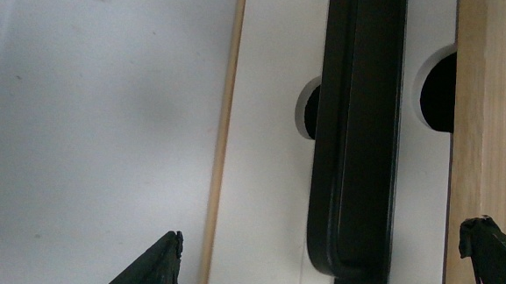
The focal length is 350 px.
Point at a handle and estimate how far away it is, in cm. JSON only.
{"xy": [338, 218], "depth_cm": 14.5}
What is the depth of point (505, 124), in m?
0.159
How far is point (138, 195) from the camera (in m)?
0.266
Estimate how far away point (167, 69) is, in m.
0.285
